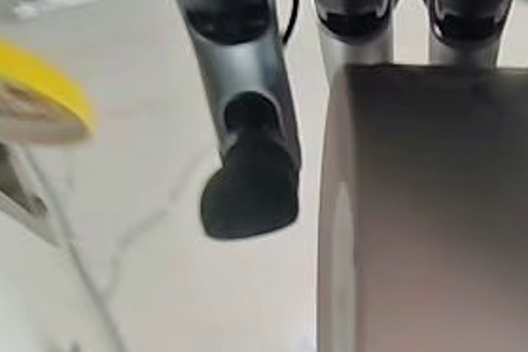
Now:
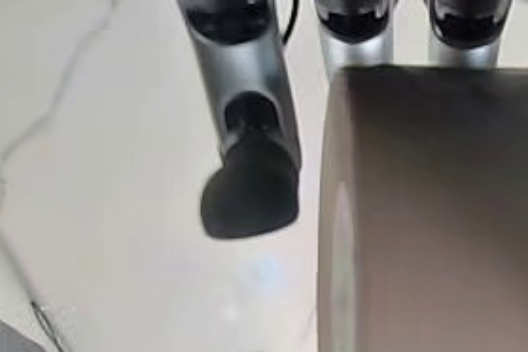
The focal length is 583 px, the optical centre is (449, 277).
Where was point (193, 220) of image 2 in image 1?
[283, 308]
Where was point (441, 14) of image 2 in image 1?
on the gripper
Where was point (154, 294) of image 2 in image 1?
out of view
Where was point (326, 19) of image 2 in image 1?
on the gripper
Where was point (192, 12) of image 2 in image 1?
on the gripper
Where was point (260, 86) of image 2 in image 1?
on the gripper
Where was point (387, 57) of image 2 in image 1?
on the gripper
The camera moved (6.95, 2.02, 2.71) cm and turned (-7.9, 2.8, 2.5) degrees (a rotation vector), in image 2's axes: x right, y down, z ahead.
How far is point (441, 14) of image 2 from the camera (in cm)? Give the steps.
In image 1: it moves with the camera, so can't triangulate
Depth by eye ≈ 12.3 cm
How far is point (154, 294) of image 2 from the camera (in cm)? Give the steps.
In image 1: out of view, so can't triangulate
Depth by eye ≈ 79.2 cm
